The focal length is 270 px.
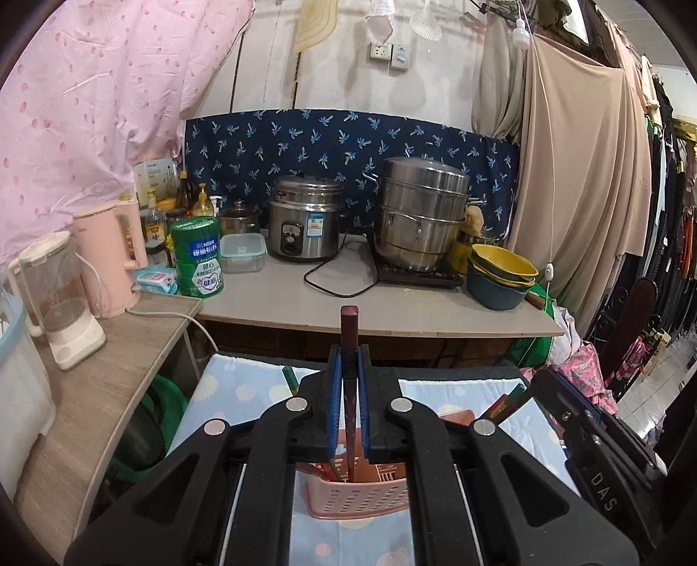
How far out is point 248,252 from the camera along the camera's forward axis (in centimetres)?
72.6

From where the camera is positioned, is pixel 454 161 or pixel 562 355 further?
pixel 454 161

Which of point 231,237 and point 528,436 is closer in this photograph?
point 528,436

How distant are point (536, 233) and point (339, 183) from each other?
862mm

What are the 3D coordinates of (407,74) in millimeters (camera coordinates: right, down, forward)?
(256, -905, 889)

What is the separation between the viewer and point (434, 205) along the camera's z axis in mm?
676

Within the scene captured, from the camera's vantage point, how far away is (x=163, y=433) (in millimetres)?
484

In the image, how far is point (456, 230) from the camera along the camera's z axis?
746mm

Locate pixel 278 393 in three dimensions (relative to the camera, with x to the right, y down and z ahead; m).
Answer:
(-0.119, 0.188, 0.415)

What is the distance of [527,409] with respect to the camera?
41.8 cm

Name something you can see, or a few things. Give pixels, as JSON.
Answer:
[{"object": "dark red chopstick", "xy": [349, 322]}]

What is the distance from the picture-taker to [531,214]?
0.923 meters

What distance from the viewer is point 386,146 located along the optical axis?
93.6 centimetres

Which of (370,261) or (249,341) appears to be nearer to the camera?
(249,341)

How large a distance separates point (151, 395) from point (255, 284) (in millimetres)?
424

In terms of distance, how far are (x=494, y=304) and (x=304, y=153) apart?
0.861m

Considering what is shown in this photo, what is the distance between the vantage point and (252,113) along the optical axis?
0.851 m

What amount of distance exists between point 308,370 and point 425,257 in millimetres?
484
